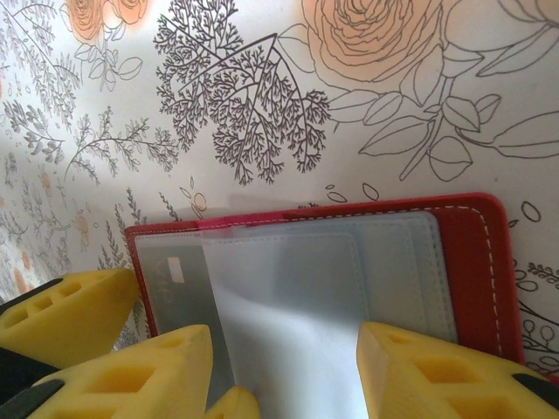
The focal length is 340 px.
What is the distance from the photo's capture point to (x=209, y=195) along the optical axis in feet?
0.429

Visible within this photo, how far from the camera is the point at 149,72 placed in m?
0.138

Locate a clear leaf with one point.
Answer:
(288, 305)

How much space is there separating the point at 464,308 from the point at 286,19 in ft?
0.285

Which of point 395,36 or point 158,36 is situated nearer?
point 395,36

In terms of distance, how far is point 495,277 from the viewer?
0.072 m

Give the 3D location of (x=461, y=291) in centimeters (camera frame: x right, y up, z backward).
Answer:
(4.1, -1.9, -7.7)

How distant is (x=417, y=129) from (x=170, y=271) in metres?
0.115

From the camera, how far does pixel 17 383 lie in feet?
0.502

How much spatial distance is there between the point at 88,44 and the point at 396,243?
6.76 inches

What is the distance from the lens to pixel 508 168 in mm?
69

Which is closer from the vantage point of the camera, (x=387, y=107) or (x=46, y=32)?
(x=387, y=107)

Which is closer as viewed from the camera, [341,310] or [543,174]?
[543,174]

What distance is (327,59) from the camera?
89 mm

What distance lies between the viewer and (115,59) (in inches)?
5.98

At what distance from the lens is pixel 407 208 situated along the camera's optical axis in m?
0.082

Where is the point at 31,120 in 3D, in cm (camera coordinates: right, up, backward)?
(-17.5, 6.2, -23.5)

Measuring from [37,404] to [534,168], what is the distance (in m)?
0.100
